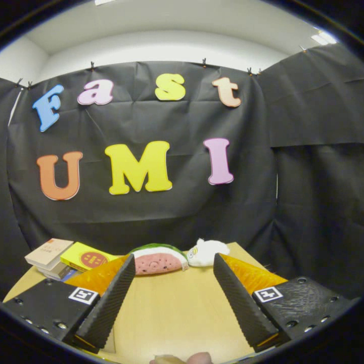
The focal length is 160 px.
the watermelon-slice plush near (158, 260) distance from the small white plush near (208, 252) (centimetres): 21
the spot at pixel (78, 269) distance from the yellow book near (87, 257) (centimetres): 9
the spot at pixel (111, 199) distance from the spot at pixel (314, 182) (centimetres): 118
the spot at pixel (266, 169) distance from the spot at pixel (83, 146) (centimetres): 117
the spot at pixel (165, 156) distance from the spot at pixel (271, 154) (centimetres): 74
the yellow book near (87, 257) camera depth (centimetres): 56
